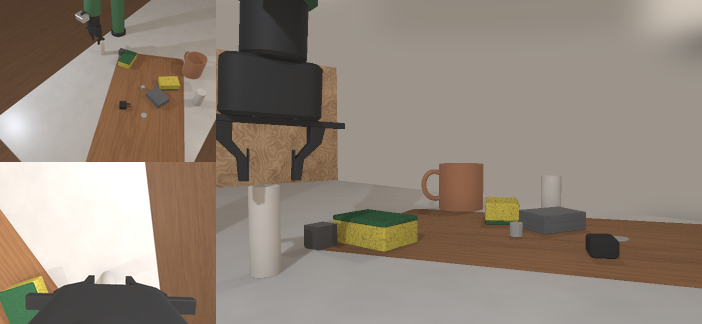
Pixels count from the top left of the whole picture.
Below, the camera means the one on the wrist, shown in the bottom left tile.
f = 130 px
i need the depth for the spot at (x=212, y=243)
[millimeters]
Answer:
Approx. 1040 millimeters
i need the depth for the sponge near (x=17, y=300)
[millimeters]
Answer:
Approx. 221 millimeters
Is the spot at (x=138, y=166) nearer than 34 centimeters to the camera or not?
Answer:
Yes
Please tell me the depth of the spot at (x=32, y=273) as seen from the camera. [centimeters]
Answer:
Approx. 25.3 centimeters
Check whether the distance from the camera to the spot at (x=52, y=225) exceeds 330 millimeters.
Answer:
No
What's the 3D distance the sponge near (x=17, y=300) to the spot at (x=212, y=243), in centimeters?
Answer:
Approx. 128.2 centimeters
